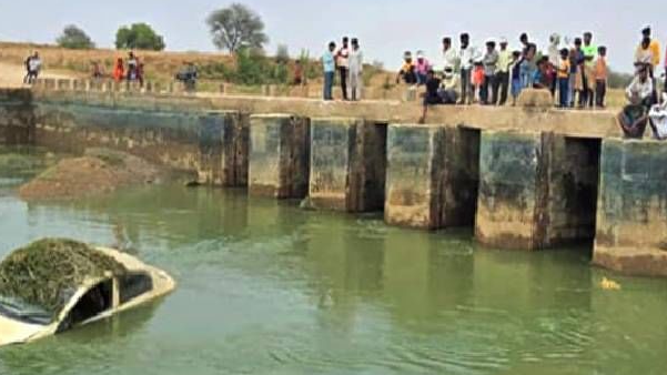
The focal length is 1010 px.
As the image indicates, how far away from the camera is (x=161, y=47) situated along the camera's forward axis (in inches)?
2507

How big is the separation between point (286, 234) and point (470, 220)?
3659mm

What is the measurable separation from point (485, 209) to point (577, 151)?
1.94 m

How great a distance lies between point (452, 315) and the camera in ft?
43.1

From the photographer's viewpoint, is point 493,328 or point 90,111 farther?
point 90,111

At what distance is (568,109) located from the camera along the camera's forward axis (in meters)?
18.1

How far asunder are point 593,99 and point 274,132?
6.90 metres

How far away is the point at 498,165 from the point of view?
17.4 metres

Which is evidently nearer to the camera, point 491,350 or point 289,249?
point 491,350

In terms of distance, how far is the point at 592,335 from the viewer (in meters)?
12.3

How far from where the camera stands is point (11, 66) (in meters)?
50.5

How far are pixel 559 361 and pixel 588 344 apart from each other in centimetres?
84

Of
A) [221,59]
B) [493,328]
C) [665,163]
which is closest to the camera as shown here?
[493,328]

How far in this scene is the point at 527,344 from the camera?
11.9 metres

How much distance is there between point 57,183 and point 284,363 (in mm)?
14059

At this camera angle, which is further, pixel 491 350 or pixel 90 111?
pixel 90 111

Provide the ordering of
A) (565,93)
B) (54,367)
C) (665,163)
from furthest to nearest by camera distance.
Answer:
(565,93)
(665,163)
(54,367)

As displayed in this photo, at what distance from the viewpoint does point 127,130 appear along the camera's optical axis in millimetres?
28947

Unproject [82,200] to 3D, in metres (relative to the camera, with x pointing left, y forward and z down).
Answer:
(5.62, 22.47, 0.29)

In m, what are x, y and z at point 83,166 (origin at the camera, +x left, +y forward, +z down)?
(6.17, 24.81, -0.51)

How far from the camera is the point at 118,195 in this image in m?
23.3

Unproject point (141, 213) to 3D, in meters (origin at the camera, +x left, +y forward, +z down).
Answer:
(4.02, 21.01, 0.55)

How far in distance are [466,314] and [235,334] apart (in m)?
3.17
